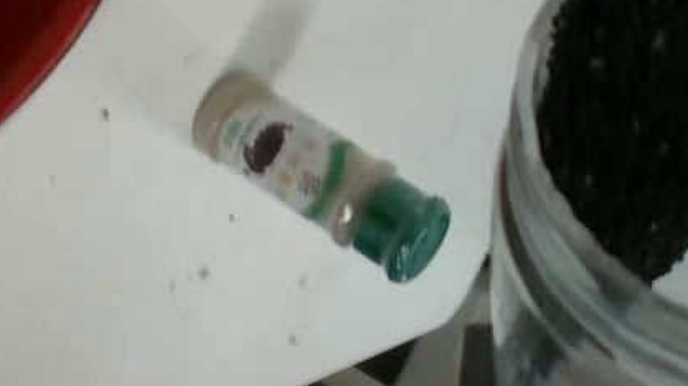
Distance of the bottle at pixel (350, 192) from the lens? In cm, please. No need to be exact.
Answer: Around 37 centimetres.
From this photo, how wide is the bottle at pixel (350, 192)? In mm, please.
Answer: Around 33 millimetres.
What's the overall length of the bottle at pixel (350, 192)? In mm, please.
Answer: Around 108 millimetres.
